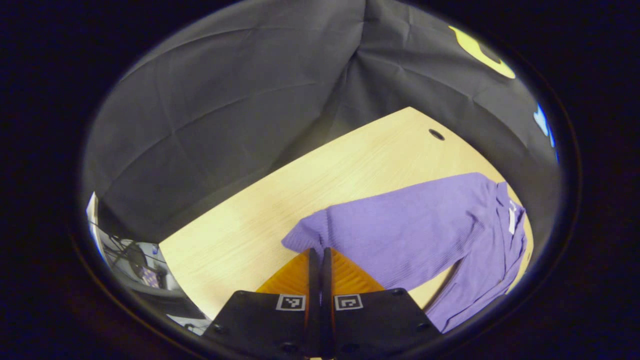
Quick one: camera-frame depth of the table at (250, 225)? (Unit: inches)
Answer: Approx. 6.9 inches.
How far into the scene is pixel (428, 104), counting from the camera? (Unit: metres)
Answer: Approx. 0.506 metres.
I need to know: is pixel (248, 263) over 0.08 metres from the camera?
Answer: Yes.
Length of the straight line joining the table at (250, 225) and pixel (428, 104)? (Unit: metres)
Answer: Approx. 0.799 metres.
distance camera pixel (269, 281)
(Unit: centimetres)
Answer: Approx. 8.0 centimetres.
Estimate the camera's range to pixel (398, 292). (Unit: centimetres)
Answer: Approx. 5.8 centimetres.
